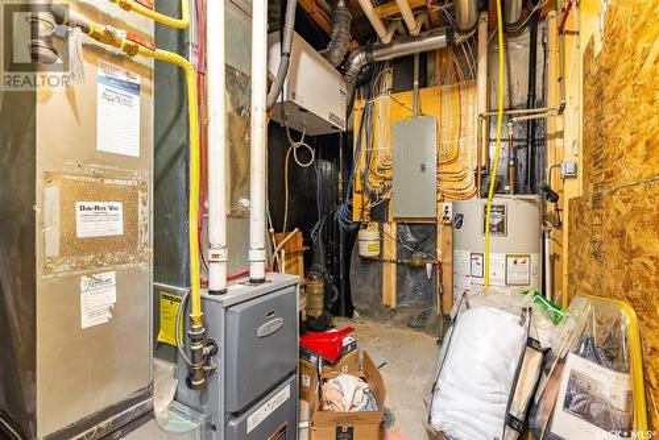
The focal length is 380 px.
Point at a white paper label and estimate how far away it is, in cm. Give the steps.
Location: (117, 111)
Edge pixels: (115, 66), (120, 153)
Apparent span = sqrt((120 - 115)^2 + (153 - 66)^2) = 87 px
Physical span ≈ 25.3 cm
Distance from the camera = focal length * physical span / apparent span = 380 * 25.3 / 87 = 110.5 cm
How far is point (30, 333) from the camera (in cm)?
96.3
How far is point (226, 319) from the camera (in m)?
1.200
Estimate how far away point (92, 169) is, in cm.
104.5
